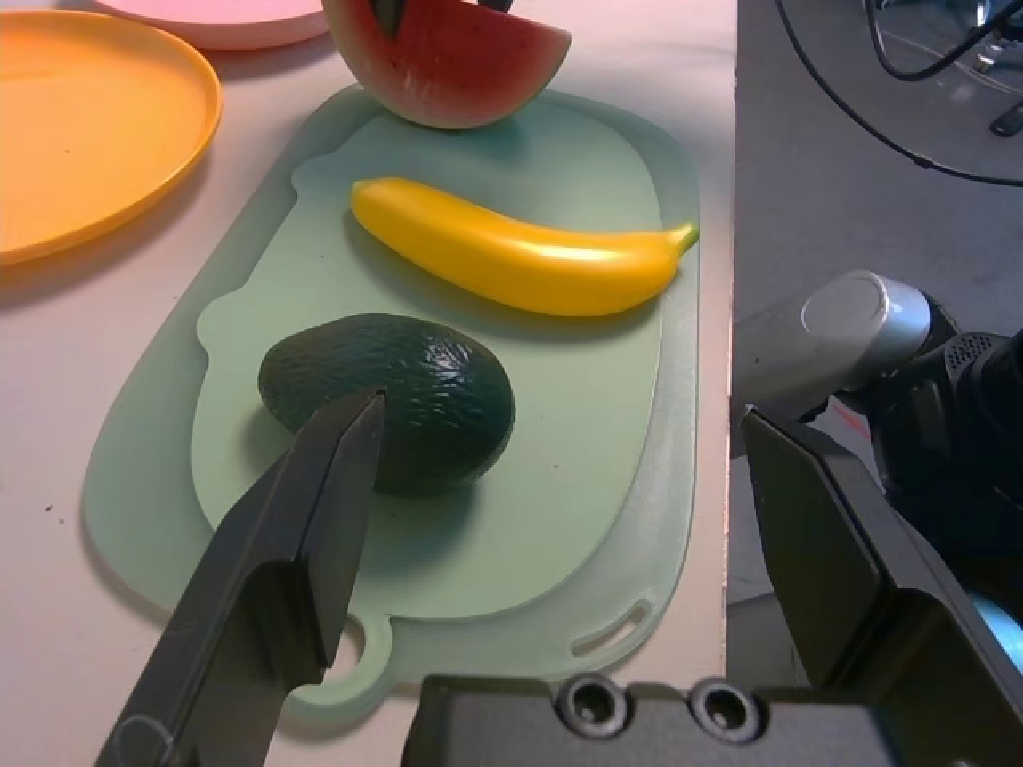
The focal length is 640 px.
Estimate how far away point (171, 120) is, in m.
0.340
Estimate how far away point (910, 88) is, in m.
1.853
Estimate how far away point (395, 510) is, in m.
0.228
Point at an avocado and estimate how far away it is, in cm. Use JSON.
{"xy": [449, 419], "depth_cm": 19.0}
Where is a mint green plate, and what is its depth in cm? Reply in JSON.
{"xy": [528, 566], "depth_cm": 21.7}
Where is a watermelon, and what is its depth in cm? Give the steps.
Pixel: (459, 64)
Edge pixels: (349, 64), (560, 64)
Size in pixels = 560 - 349 = 211 px
Actual size: about 11.0 cm
Distance from the camera = focal length * actual size / size in pixels = 640 * 11.0 / 211 = 33.4 cm
